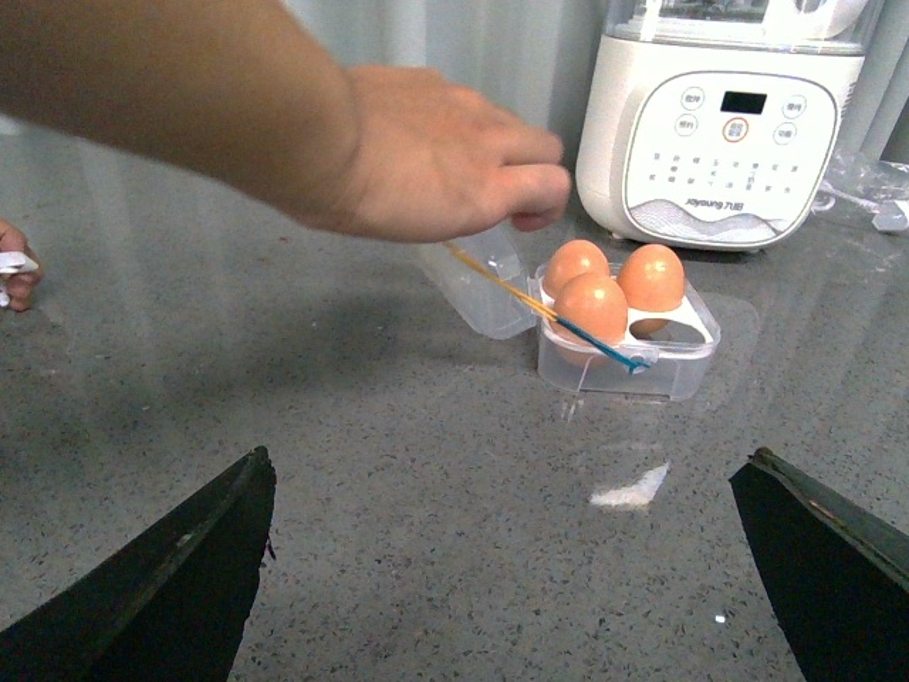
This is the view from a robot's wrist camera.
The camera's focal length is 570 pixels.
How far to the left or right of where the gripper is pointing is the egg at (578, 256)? 2.6 inches right
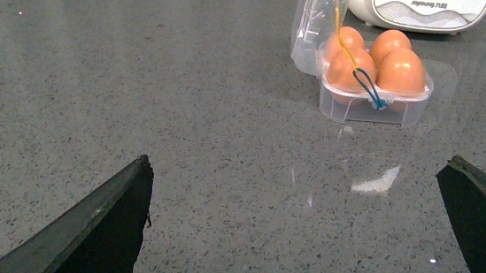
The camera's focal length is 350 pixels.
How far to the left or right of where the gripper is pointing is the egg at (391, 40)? 4.6 inches right
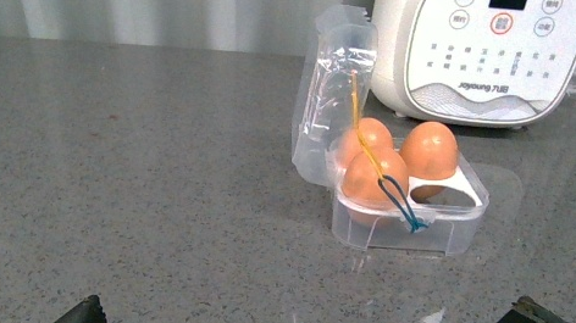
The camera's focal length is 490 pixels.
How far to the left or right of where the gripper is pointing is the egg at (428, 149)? 4.3 inches right
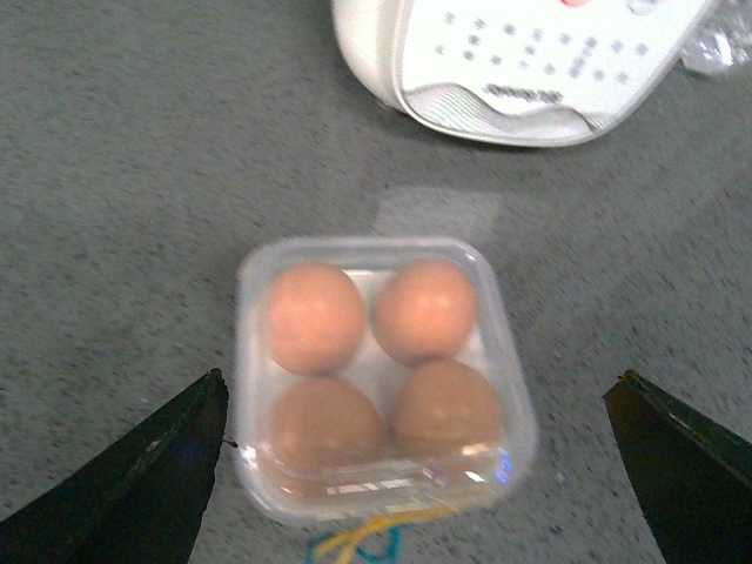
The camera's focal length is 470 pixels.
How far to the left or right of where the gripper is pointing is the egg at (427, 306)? 0.4 inches right
